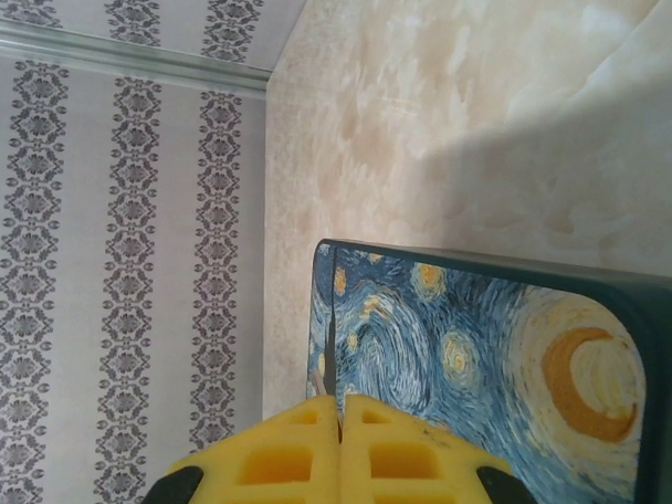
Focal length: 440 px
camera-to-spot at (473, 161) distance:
22.5 cm
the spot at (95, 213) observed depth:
67.3 cm
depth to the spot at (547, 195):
18.0 cm
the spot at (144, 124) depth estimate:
71.1 cm
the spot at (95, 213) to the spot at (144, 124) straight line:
16.5 cm
